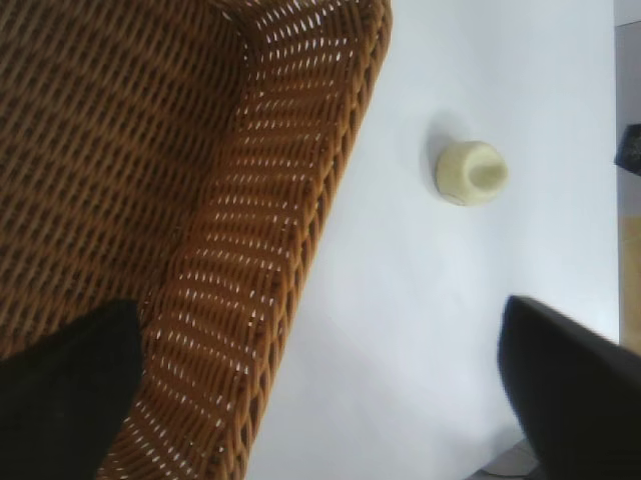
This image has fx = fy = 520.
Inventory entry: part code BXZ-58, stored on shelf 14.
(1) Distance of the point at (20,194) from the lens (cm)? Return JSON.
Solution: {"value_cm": 24.5}
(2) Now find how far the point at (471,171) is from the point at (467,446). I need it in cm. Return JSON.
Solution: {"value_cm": 26.0}
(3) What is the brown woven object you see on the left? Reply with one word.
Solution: Basket
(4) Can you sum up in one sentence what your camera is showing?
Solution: A brown woven basket sits on a white surface with a small pale yellow, rounded object to its right.
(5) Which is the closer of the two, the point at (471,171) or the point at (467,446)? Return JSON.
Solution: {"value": "point at (471,171)"}
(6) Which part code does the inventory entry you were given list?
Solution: Part code BXZ-58
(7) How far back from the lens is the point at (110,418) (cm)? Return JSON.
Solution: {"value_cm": 10.8}
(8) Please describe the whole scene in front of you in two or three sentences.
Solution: A brown woven basket fills the left side of the view, and it looks empty in the part I can see. To its right, a small pale yellow object with a rounded shape rests on a white surface. Dark shapes, likely parts of the gripper, show at the two lower corners.
